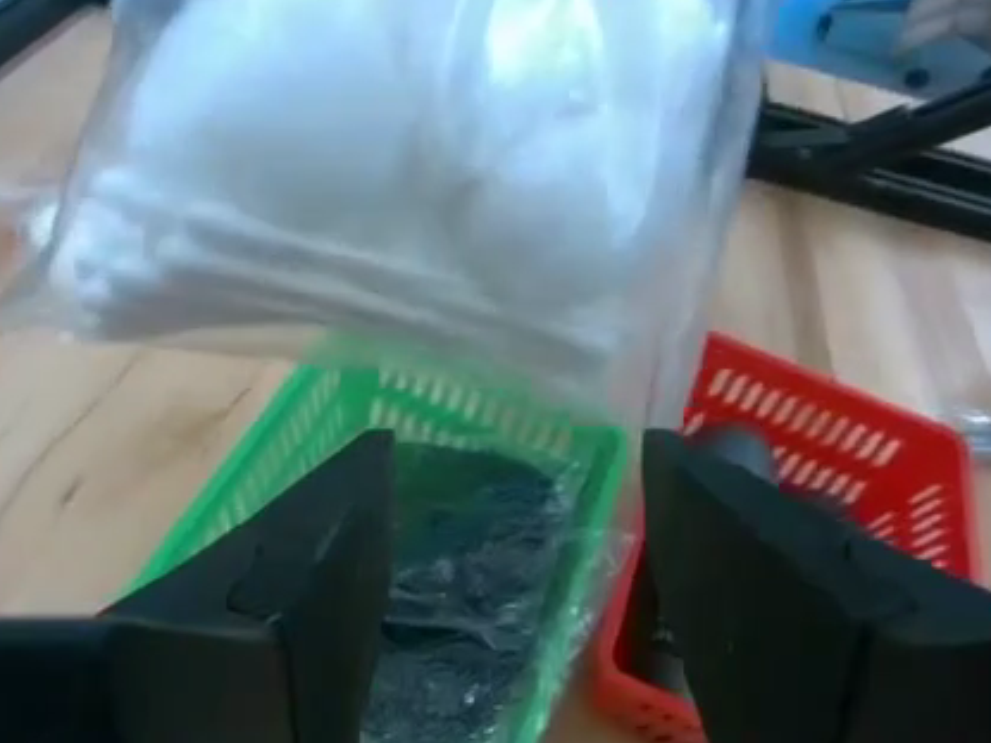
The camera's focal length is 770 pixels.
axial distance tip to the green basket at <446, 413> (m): 0.169
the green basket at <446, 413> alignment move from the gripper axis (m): left by 0.016, down by 0.075
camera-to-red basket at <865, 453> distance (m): 0.310
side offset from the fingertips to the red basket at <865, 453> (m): right by 0.153
